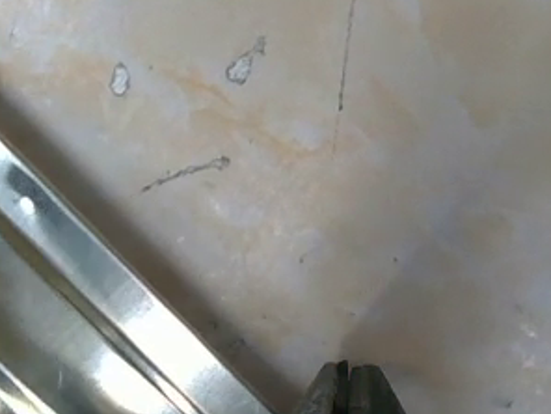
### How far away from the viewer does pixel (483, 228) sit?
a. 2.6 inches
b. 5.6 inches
b.

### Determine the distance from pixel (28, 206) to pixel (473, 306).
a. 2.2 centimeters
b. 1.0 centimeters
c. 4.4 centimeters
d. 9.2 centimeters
d.

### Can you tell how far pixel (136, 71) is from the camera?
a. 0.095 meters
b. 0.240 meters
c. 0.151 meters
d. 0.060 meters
c.

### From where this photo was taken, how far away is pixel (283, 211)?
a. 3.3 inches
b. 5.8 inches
b.

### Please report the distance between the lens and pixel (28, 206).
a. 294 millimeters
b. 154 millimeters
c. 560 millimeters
b.

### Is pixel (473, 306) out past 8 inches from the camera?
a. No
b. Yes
a.

